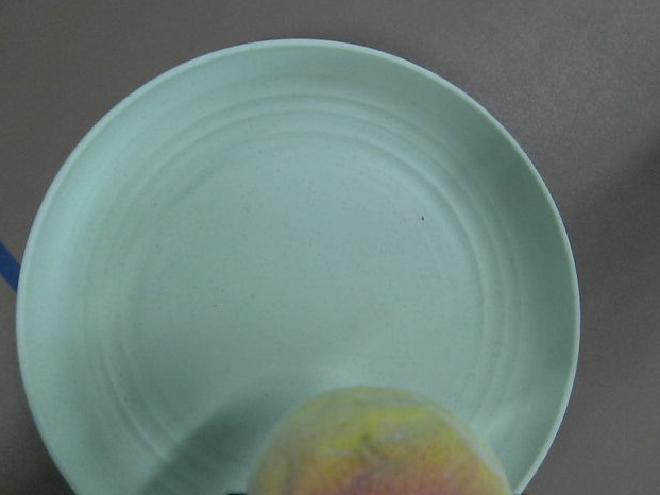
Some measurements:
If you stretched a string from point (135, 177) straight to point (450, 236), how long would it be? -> 0.140 meters
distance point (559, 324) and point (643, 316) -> 0.057 meters
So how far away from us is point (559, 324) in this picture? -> 0.210 meters
